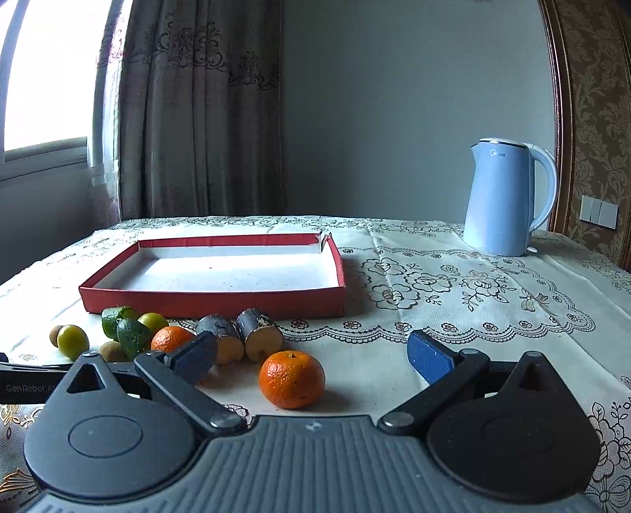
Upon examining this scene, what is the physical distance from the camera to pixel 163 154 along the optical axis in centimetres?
81.3

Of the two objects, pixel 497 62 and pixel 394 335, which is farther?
pixel 497 62

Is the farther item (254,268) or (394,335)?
(254,268)

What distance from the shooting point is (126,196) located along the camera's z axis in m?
0.761

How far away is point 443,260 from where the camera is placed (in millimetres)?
465

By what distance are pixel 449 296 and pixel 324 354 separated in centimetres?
19.4

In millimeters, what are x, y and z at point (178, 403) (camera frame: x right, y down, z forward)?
(-33, 34, 61)

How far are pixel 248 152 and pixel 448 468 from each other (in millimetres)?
1344

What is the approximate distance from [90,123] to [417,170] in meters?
1.242

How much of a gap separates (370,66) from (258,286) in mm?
1206

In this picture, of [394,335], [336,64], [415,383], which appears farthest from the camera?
[336,64]

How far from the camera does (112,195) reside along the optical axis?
0.742m

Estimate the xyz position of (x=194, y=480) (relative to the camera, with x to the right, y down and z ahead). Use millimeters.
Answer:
(-20, 37, 37)

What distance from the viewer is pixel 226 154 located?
3.494 ft

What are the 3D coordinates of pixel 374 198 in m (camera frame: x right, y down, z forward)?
(0.270, -0.280, 1.252)

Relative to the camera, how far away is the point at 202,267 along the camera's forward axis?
412 mm

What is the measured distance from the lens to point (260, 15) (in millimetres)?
1037

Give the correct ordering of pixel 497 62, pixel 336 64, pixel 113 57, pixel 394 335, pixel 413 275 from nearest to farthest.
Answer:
pixel 394 335 < pixel 413 275 < pixel 113 57 < pixel 497 62 < pixel 336 64

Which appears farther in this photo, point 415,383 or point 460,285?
point 460,285

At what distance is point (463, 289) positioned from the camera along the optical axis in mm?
360

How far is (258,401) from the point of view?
18.7 centimetres

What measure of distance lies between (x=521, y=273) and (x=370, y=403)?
0.393m

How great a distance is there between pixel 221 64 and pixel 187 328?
3.457 ft
